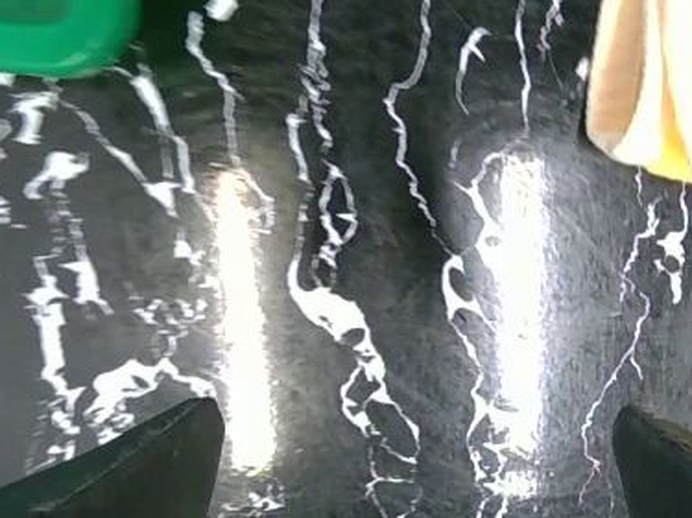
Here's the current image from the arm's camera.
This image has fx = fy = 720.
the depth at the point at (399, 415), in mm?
270 mm.
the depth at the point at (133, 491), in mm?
105 mm.
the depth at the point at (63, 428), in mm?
276 mm.
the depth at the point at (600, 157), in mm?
249 mm.
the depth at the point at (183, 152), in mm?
256 mm.
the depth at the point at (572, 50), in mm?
244 mm.
